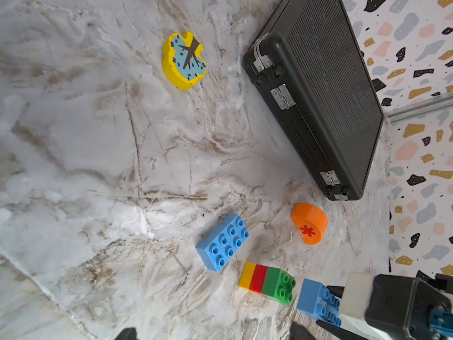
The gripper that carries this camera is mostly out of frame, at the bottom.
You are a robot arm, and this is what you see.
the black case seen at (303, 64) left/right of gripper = Right
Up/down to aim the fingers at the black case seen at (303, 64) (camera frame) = Up
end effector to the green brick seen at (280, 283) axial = 14.0 centimeters
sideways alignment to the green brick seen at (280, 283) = 7.5 centimeters right
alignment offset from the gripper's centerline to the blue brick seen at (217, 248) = 0.3 centimeters right, then 6.9 centimeters down
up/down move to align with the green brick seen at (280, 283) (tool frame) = 10.9 centimeters down
